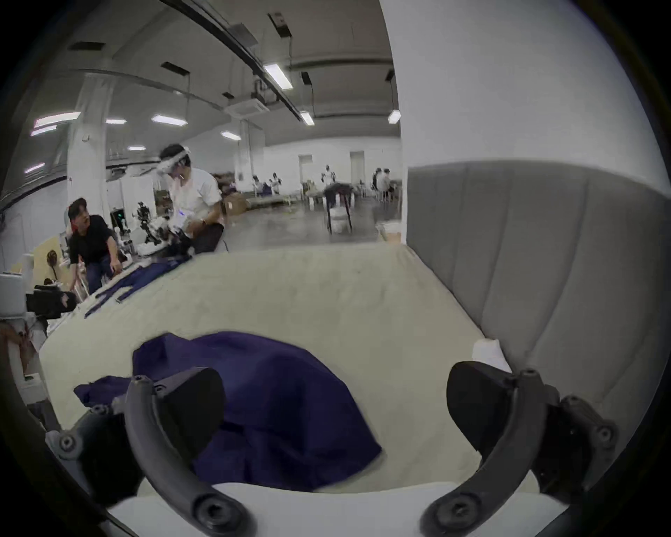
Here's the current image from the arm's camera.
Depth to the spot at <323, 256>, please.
Approximately 84.2 centimetres
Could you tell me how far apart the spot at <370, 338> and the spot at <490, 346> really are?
Approximately 24.6 centimetres
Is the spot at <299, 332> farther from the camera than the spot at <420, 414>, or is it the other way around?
The spot at <299, 332>
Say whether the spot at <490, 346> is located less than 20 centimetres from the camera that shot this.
Nope
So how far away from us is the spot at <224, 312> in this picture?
Approximately 50.0 centimetres
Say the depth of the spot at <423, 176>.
Approximately 64.3 centimetres
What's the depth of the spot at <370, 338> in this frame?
Approximately 39.8 centimetres
